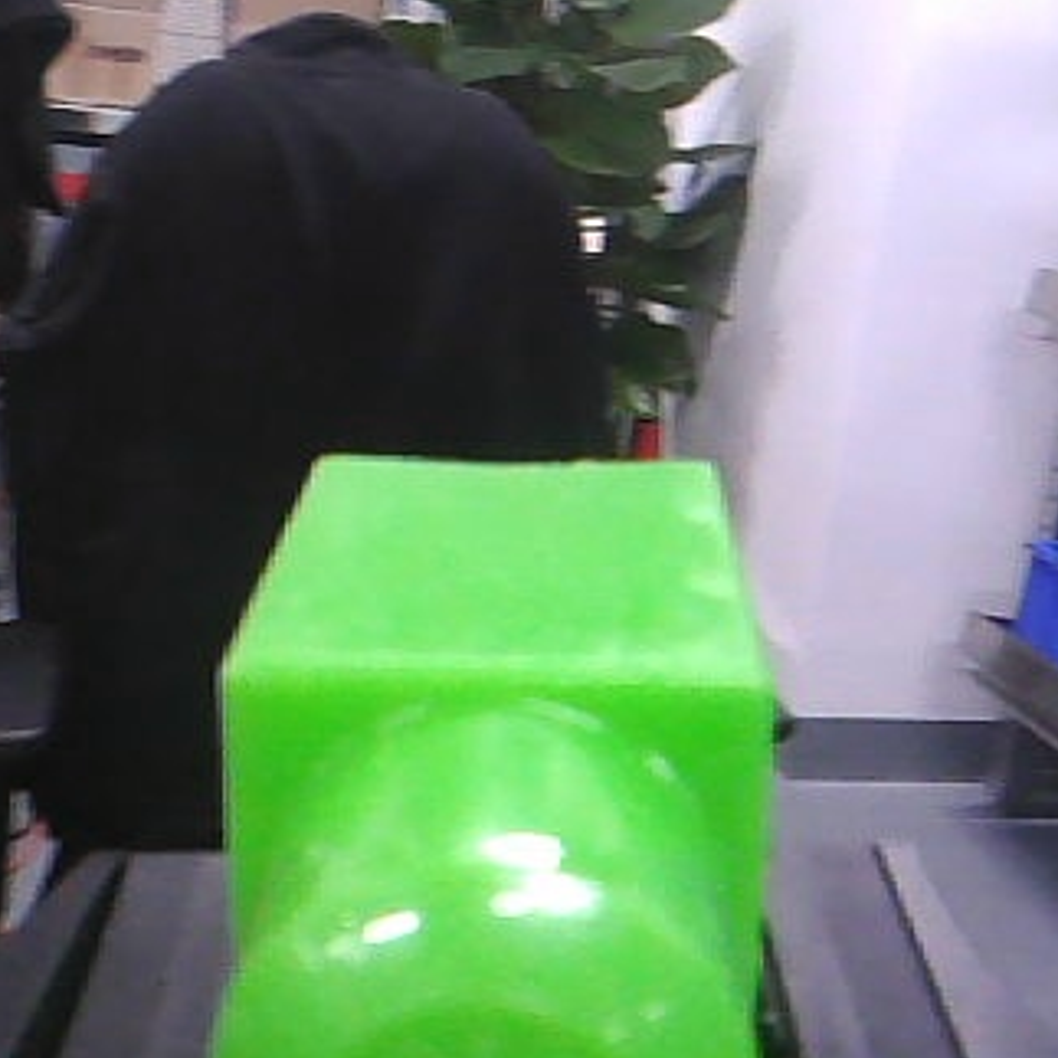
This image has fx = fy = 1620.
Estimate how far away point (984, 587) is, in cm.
257.8
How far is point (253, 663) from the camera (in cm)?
8.9
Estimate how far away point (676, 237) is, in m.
2.873
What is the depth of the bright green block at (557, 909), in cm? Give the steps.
Physical span: about 2.9 cm
Endpoints: (229, 898), (763, 916)
Span in pixels = sqrt((763 - 229)^2 + (916 - 898)^2) = 534 px
Distance from the camera = focal length * physical span / span in pixels = 1620 * 2.9 / 534 = 8.8 cm
